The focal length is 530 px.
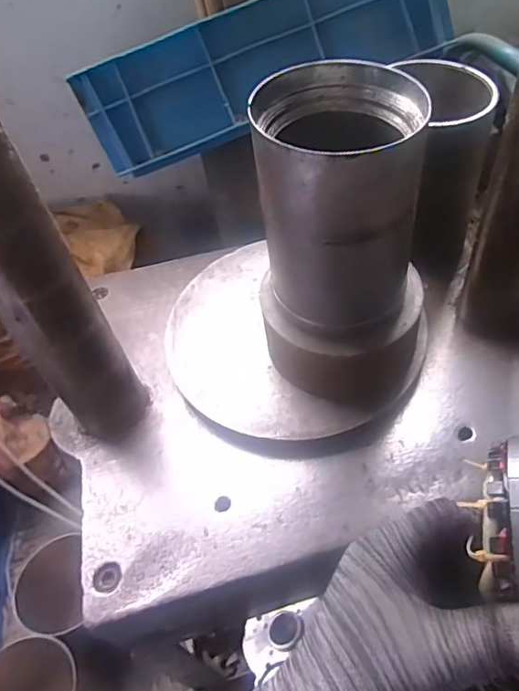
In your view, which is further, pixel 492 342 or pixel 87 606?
pixel 492 342

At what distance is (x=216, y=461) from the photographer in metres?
0.492

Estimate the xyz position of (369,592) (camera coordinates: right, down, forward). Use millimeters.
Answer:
(54, 119, 252)

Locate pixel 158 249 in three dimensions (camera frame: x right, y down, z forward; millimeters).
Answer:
(-194, -193, 1084)

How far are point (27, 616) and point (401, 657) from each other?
64.3cm

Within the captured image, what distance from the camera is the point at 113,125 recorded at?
0.623 metres

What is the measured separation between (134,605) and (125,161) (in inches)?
18.86

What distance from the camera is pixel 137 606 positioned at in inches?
16.57

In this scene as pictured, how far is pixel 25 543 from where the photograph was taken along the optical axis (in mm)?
951

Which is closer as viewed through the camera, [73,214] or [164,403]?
[164,403]

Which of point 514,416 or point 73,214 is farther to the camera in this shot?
point 73,214

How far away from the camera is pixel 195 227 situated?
108.4 centimetres

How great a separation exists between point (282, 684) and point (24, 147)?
3.026 feet

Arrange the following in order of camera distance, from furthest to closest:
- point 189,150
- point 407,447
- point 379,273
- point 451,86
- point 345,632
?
point 189,150 > point 451,86 > point 407,447 > point 379,273 > point 345,632

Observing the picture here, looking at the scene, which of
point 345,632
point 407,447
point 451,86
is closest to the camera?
point 345,632

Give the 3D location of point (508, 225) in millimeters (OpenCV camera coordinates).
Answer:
(217, -104, 430)

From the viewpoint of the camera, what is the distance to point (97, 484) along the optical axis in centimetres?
48.8

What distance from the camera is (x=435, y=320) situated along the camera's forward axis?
543mm

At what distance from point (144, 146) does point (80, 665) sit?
684mm

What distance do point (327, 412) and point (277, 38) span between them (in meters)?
0.425

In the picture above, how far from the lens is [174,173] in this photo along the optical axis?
1.041 metres

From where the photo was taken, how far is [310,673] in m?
0.249

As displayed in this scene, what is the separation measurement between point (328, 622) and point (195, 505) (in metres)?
0.227
